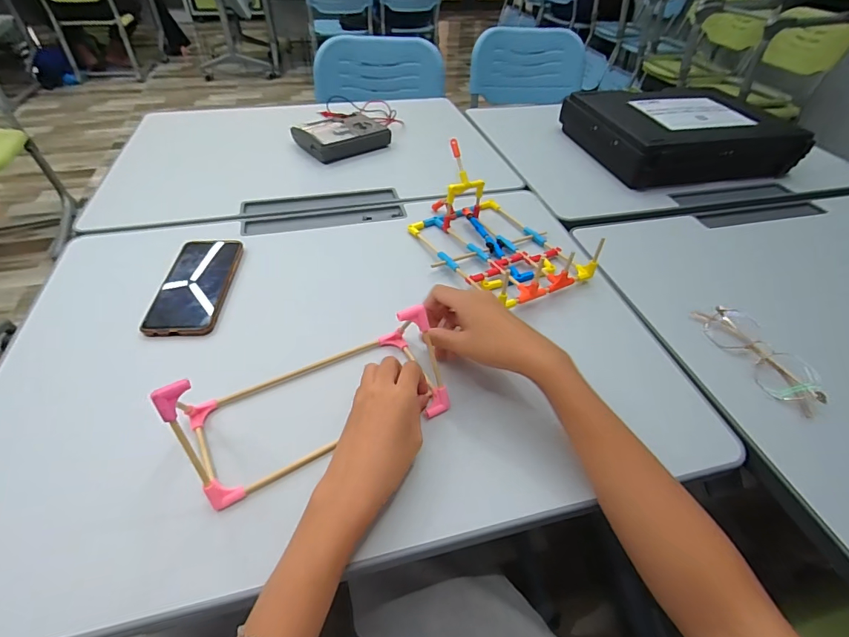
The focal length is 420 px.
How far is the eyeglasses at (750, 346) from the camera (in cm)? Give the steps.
Edge pixels: (691, 312), (814, 412)
Physical size ≈ 17.9 cm
Size in pixels = √((814 - 691)² + (412 - 312)²) = 159 px
Depth = focal length × physical size / size in pixels = 420 × 17.9 / 159 = 47.3 cm
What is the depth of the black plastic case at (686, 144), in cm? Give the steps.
Edge pixels: (572, 141), (811, 133)
Physical size ≈ 47.7 cm
Size in pixels = √((811 - 572)² + (141 - 133)²) = 239 px
Depth = focal length × physical size / size in pixels = 420 × 47.7 / 239 = 83.8 cm
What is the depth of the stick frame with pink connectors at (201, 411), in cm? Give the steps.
Edge pixels: (176, 439), (429, 328)
Physical size ≈ 24.5 cm
Size in pixels = √((429 - 176)² + (439 - 328)²) = 276 px
Depth = focal length × physical size / size in pixels = 420 × 24.5 / 276 = 37.3 cm
